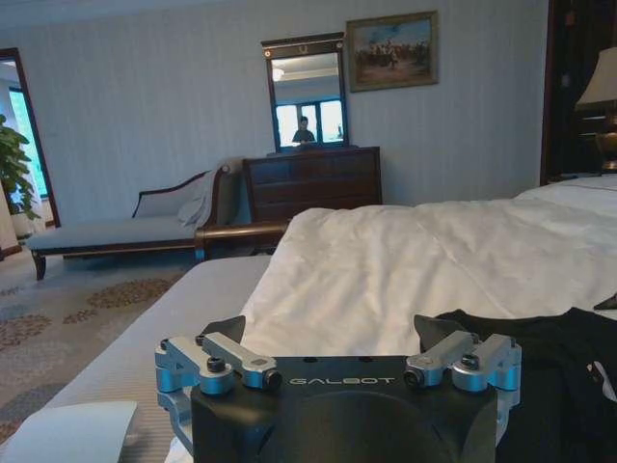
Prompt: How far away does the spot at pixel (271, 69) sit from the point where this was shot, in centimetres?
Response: ~346 cm

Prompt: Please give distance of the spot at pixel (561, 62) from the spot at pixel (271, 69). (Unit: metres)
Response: ~2.51 m

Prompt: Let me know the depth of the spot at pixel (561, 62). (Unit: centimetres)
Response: ~321 cm

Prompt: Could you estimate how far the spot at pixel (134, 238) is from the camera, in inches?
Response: ~126 in

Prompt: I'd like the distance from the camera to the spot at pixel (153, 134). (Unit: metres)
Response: ~3.69 m

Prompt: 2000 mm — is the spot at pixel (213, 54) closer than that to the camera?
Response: no

